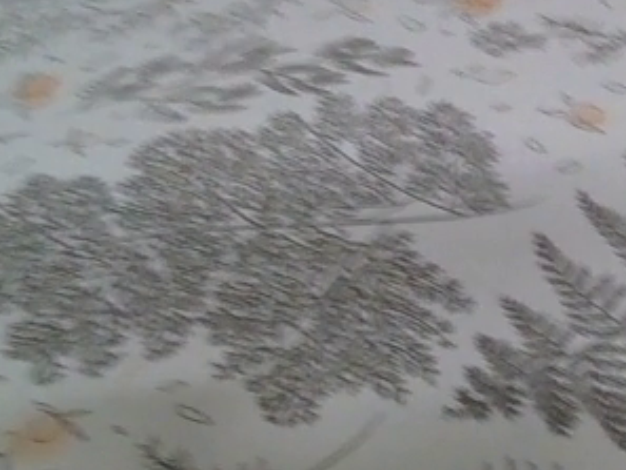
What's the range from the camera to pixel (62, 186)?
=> Around 9.7 in.
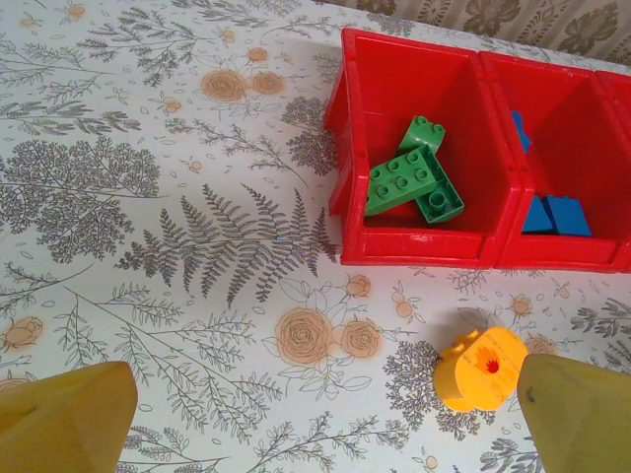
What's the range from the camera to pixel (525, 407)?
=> Around 3.6 in.
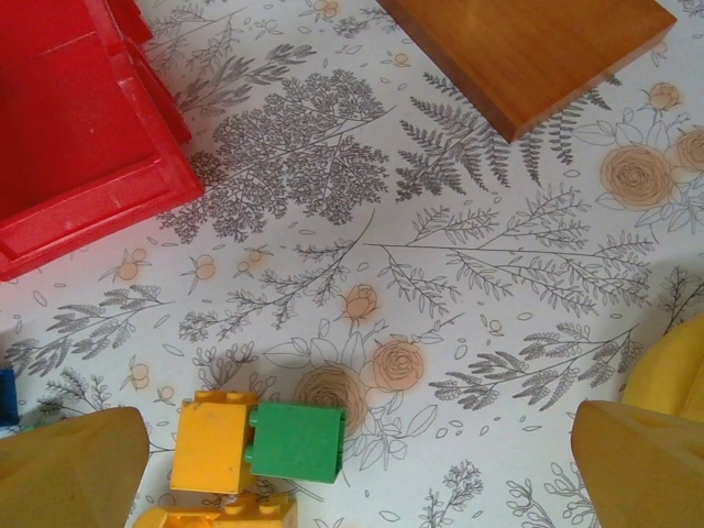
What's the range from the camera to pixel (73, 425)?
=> Around 3.2 in.
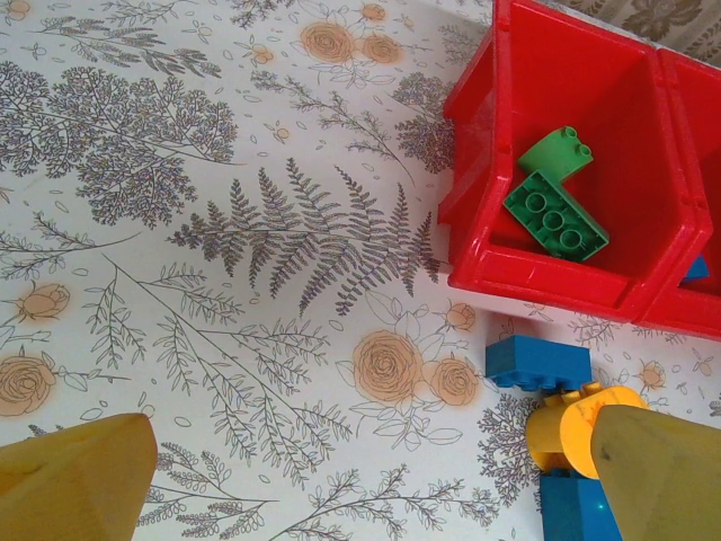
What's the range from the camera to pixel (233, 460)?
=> Around 8.2 in.
